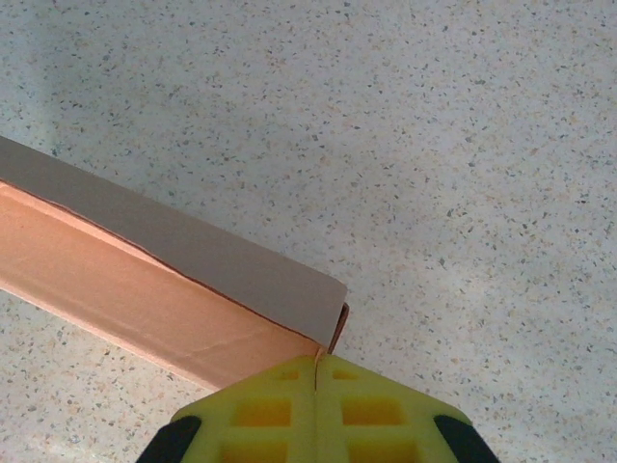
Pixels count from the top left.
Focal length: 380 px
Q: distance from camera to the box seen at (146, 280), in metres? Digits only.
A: 0.107
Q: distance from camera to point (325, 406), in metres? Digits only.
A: 0.067
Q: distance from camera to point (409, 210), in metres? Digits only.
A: 0.237
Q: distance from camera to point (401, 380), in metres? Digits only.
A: 0.216
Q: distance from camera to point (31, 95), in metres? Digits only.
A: 0.250
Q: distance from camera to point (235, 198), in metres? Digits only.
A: 0.237
